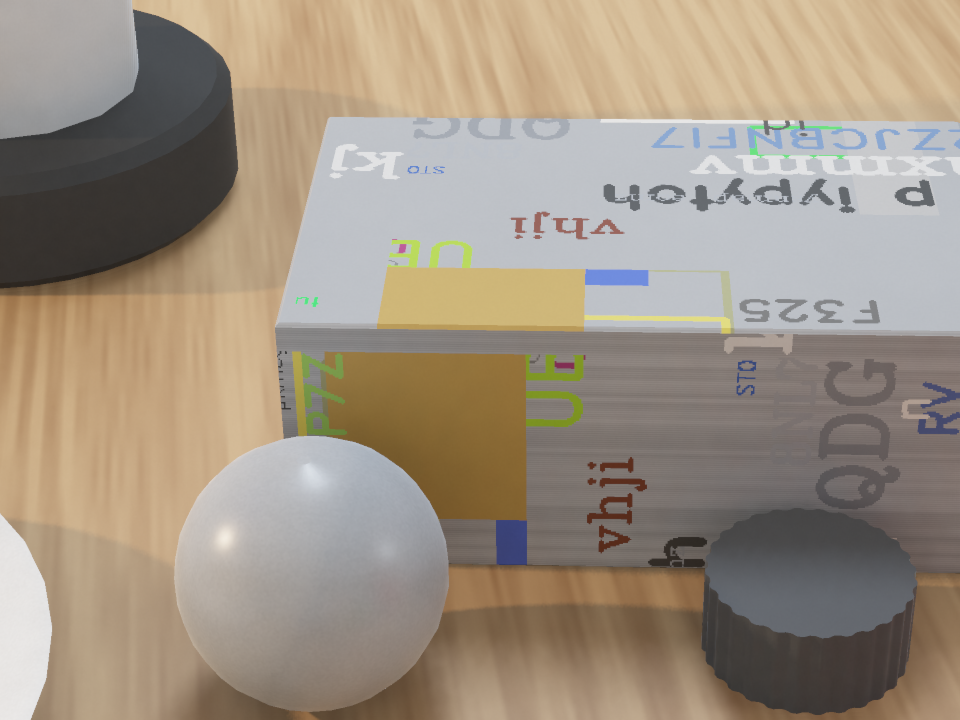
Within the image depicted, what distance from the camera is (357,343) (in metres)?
0.461

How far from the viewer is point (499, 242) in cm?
48.8

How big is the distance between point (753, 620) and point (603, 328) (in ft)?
0.227

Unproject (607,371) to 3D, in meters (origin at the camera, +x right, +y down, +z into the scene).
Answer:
(0.027, 0.002, 0.461)

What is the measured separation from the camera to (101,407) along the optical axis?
0.550 m

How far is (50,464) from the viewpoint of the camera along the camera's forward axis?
1.735 feet

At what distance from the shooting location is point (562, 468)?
0.475 meters

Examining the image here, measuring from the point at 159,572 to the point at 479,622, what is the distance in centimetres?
7.6

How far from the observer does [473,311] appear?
462mm

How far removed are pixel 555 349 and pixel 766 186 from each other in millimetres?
82

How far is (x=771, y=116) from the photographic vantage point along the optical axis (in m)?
0.687

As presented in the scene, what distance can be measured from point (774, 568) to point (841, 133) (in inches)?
5.08

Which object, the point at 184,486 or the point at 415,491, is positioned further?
the point at 184,486

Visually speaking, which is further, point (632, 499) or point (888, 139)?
point (888, 139)

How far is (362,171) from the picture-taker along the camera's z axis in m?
0.519

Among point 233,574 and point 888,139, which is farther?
point 888,139

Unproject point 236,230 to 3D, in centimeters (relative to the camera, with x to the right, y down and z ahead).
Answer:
(-7.1, -3.8, 62.9)
